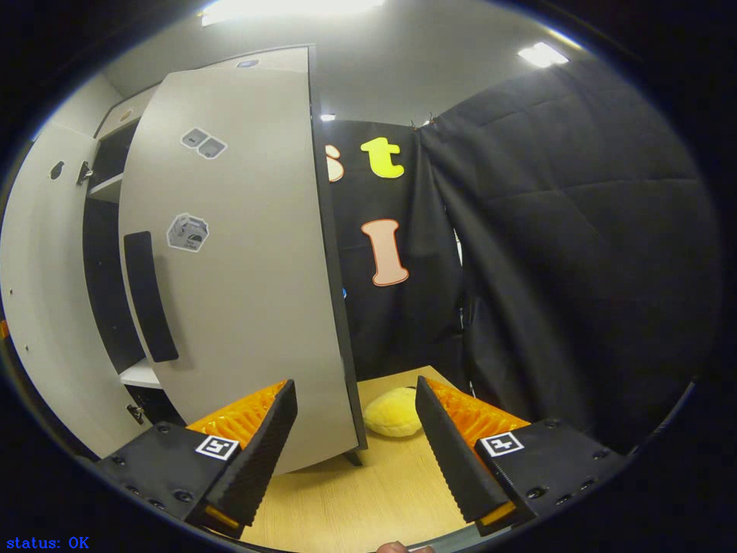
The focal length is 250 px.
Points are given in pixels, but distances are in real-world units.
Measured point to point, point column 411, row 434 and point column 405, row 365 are 0.567 m apart.
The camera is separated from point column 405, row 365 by 1.072 m.
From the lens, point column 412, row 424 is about 0.505 m away.
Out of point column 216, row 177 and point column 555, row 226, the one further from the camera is point column 555, row 226.
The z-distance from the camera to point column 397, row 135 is 1.172 m.
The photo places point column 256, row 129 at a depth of 0.234 m.
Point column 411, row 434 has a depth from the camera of 0.507 m.
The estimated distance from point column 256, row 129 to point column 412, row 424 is 0.731 m.
